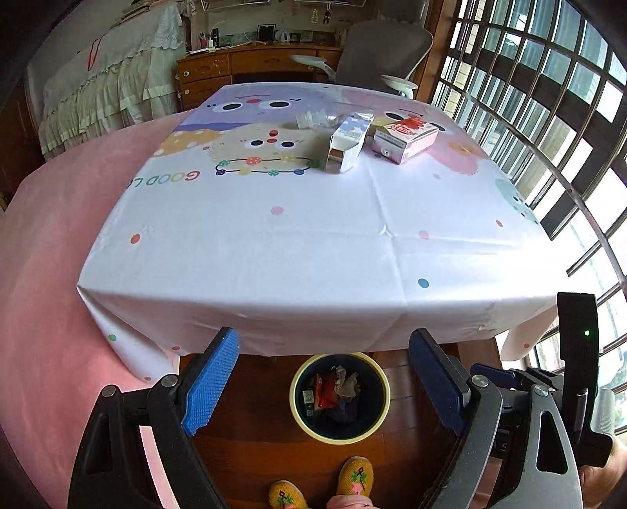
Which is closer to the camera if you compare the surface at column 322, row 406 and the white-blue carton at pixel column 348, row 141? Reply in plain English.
Of the surface at column 322, row 406 and the white-blue carton at pixel column 348, row 141, the camera is closer to the white-blue carton at pixel column 348, row 141.

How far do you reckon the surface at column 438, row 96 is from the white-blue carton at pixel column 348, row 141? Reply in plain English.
The straight-line distance between the surface at column 438, row 96 and the white-blue carton at pixel column 348, row 141 is 114.0 centimeters.

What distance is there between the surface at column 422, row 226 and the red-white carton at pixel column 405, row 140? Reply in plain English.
The segment joining the surface at column 422, row 226 and the red-white carton at pixel column 405, row 140 has a length of 13.1 centimeters.

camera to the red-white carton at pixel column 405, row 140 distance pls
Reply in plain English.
As far as I can tell, the red-white carton at pixel column 405, row 140 is 27.6 centimeters from the camera.

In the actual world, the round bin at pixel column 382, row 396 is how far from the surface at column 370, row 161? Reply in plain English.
A straight line from the round bin at pixel column 382, row 396 to the surface at column 370, row 161 would be 52.5 centimeters long.

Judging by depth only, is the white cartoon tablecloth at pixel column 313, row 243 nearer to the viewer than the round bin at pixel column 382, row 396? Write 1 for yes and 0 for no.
1

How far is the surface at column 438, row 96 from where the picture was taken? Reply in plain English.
Along the camera's viewing axis, the surface at column 438, row 96 is 90.5 centimeters out.

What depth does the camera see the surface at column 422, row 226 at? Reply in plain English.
The depth at the surface at column 422, row 226 is 24.0 centimeters.

